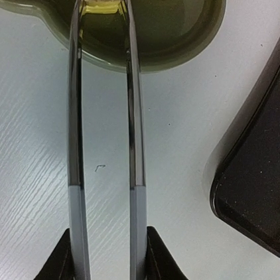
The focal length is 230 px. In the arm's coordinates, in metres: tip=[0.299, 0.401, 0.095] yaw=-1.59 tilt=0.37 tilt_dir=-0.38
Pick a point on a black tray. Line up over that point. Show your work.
Black tray: at (263, 188)
Spot straight below the gripper: (95, 172)
Offset right in the image ≈ 0.192 m
Offset up in the image ≈ -0.041 m
Image right, in the arm's axes = (cos(yaw), sin(yaw)) = (cos(-1.59), sin(-1.59)) = (-0.019, -1.000)
Image up, in the arm's axes = (-sin(yaw), cos(yaw)) = (1.000, -0.019)
Move = offset right · image right + offset up · image up = 0.192 · (-0.019, -1.000) + (-0.041) · (1.000, -0.019) = (-0.045, -0.191) m
New position = tip + move = (0.299, 0.401) + (-0.045, -0.191) = (0.254, 0.210) m
Distance to move = √((-0.045)² + (-0.191)²) = 0.196 m
Lined up to begin with (within 0.02 m)? 0.196 ≥ 0.02, so no
